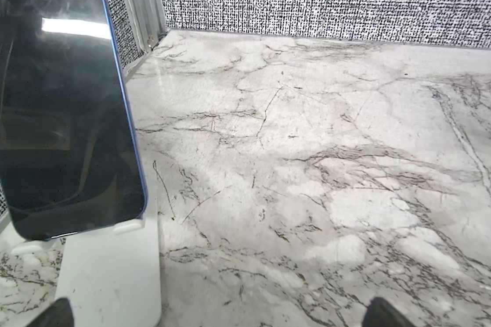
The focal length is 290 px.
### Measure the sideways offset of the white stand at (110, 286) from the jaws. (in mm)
Roughly 66 millimeters to the left.

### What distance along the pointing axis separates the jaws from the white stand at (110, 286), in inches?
Roughly 2.8 inches.

